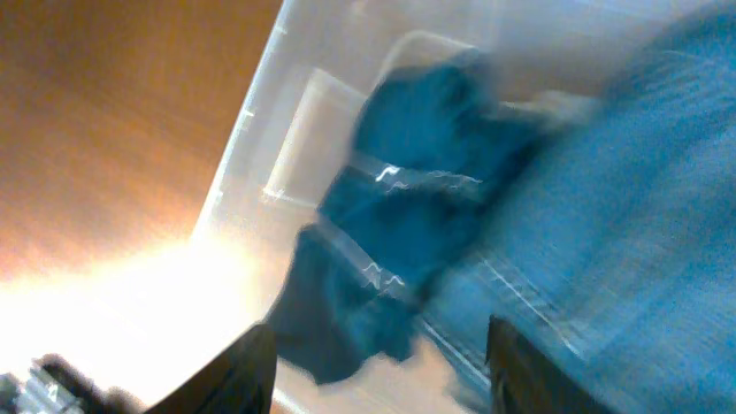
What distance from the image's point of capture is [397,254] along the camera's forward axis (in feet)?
0.733

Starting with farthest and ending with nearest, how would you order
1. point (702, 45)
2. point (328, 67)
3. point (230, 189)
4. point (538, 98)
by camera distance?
point (230, 189) → point (328, 67) → point (538, 98) → point (702, 45)

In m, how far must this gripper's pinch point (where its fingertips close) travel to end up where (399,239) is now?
0.132

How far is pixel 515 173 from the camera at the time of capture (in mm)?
205

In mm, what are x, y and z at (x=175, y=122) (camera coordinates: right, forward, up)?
(-211, 413, 93)

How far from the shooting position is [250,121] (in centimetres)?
37.9

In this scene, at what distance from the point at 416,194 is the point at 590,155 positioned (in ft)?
0.304

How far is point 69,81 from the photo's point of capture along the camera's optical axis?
0.477 meters

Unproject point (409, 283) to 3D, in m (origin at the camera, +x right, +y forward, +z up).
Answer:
(0.027, 0.218, -0.045)

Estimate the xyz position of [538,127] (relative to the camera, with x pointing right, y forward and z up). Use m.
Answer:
(0.096, 0.204, 0.043)

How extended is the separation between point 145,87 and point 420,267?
15.65 inches

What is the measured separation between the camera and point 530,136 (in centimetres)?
20.4

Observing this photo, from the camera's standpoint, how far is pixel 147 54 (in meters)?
0.432

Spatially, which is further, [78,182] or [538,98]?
[78,182]

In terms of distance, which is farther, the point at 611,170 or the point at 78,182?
the point at 78,182

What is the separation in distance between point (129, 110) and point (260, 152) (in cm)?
19.5

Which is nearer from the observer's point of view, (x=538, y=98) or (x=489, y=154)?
(x=489, y=154)

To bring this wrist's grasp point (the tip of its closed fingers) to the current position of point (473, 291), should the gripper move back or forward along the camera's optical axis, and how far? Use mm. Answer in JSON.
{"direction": "forward", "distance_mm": 113}

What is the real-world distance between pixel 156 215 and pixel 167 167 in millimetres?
56

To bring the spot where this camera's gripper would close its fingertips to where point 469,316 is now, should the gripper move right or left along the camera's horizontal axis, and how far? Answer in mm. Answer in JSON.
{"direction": "right", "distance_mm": 59}

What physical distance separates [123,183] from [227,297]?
0.195 m

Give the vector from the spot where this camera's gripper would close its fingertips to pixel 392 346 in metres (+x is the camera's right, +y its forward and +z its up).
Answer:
(0.017, 0.131, -0.051)

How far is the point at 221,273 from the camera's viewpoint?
38.5 cm

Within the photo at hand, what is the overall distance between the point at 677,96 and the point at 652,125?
1.6 cm

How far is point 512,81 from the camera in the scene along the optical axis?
0.296m

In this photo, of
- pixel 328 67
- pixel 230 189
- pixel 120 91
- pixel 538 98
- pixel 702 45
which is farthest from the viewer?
pixel 120 91

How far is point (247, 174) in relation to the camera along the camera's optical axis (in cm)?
37.8
